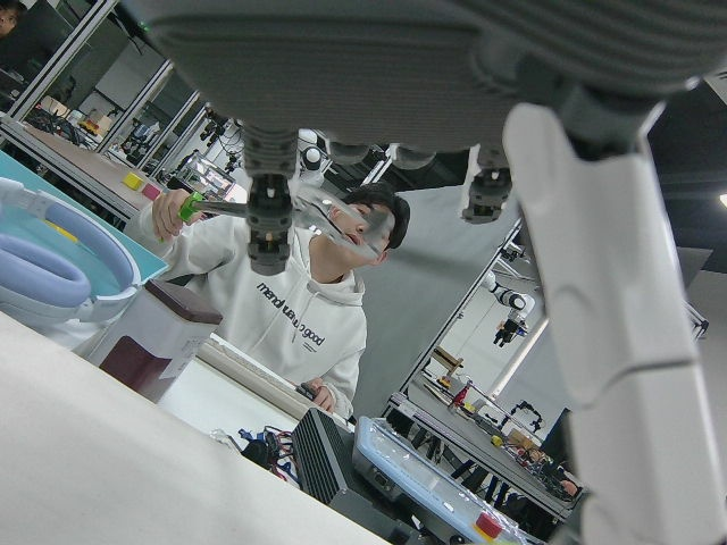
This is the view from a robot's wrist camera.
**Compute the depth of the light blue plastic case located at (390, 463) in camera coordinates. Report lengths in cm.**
The depth of the light blue plastic case located at (390, 463) is 62.9 cm.

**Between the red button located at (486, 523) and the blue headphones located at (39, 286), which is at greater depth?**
Checking the red button located at (486, 523) against the blue headphones located at (39, 286), the farther from the camera turns out to be the red button.

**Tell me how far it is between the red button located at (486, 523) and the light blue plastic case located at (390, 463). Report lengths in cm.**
The red button located at (486, 523) and the light blue plastic case located at (390, 463) sit about 13.3 cm from each other.

